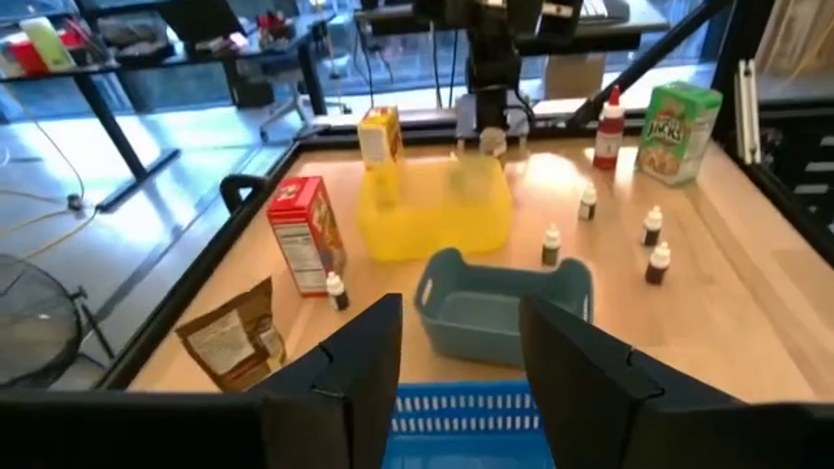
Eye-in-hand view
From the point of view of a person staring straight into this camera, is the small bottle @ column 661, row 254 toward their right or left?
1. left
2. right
1
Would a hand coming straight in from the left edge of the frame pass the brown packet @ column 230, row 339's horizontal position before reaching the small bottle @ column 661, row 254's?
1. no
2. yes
2
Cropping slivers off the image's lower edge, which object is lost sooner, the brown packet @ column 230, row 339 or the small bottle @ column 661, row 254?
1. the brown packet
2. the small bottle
1
